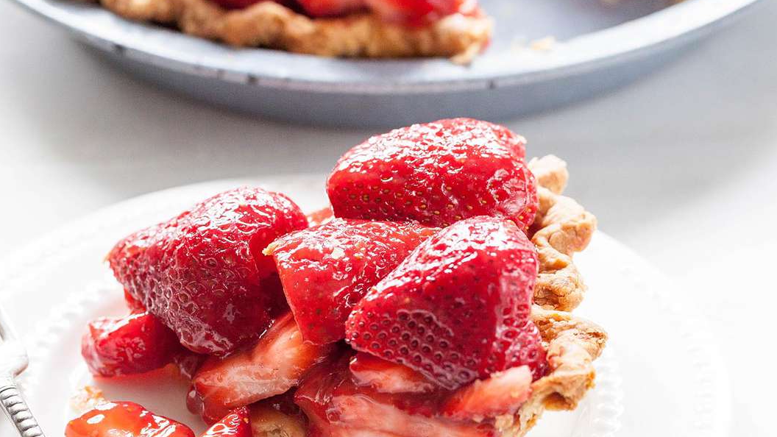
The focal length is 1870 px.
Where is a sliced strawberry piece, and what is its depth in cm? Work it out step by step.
Position in the image: (436, 176)
Edges: (328, 180), (529, 171)
Apparent span = sqrt((529 - 328)^2 + (180 - 171)^2) = 201 px
True span: about 4.1 cm
Distance = focal length * true span / apparent span = 1870 * 4.1 / 201 = 38.1 cm
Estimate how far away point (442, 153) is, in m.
0.378
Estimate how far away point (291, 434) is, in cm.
37.6
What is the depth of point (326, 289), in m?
0.358
